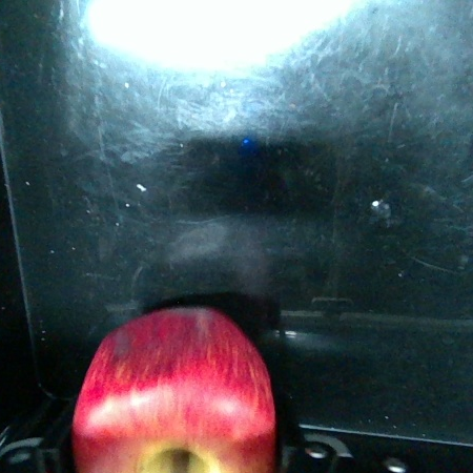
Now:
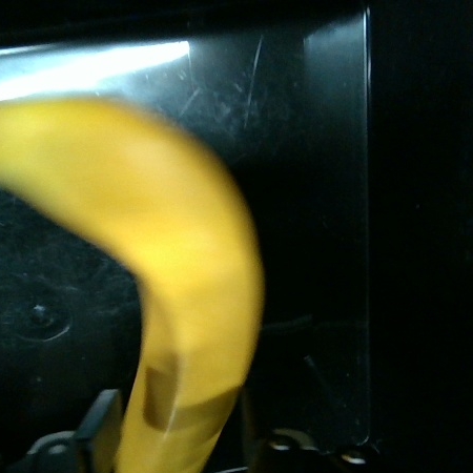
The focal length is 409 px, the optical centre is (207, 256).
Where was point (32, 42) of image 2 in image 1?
out of view
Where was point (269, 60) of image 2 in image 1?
out of view
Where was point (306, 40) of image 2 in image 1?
out of view
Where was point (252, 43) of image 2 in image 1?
out of view
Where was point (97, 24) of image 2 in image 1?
out of view
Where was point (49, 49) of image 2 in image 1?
out of view
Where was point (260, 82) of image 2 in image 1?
out of view
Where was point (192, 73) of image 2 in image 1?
out of view
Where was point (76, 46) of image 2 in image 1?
out of view
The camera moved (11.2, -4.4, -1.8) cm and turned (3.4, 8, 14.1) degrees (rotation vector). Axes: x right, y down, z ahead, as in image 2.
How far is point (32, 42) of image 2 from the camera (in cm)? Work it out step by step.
Same point in image 1: out of view, so can't triangulate
Estimated depth ≈ 14.4 cm
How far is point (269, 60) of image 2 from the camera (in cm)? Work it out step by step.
Same point in image 1: out of view, so can't triangulate
Estimated depth ≈ 15.4 cm
